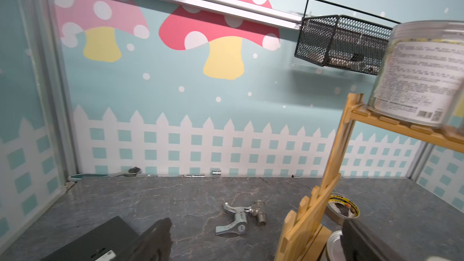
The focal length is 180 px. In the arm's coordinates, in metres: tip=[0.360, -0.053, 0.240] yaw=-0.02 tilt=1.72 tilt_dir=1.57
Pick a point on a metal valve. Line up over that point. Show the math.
Metal valve: pixel (239, 219)
Going straight down, the gripper lands: below the picture
Error right in the picture: about -0.003 m
Error up in the picture: about 0.214 m
Picture right, in the arm's axes = (cos(yaw), sin(yaw)) = (cos(-0.02), sin(-0.02)) = (1.000, -0.020)
Picture up, in the arm's axes = (-sin(yaw), cos(yaw)) = (0.020, 1.000)
Move = error right * picture right + error up * picture up = -0.003 * (1.000, -0.020) + 0.214 * (0.020, 1.000) = (0.001, 0.214) m
Goal = tip + move = (0.360, -0.053) + (0.001, 0.214) = (0.361, 0.161) m
Distance to move = sqrt(0.001^2 + 0.214^2) = 0.214 m
Lined up to begin with (within 0.02 m)? 0.214 >= 0.02, so no
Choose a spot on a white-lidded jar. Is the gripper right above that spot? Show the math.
White-lidded jar: pixel (426, 72)
Going straight down, the gripper lands: below the picture
Error right in the picture: about 0.161 m
Error up in the picture: about 0.110 m
Picture right, in the arm's axes = (cos(yaw), sin(yaw)) = (cos(-0.02), sin(-0.02)) = (1.000, -0.020)
Picture up, in the arm's axes = (-sin(yaw), cos(yaw)) = (0.020, 1.000)
Move = error right * picture right + error up * picture up = 0.161 * (1.000, -0.020) + 0.110 * (0.020, 1.000) = (0.163, 0.107) m
Goal = tip + move = (0.360, -0.053) + (0.163, 0.107) = (0.523, 0.054) m
Distance to move = sqrt(0.163^2 + 0.107^2) = 0.195 m
Lined up (within 0.02 m)? 0.195 >= 0.02, so no
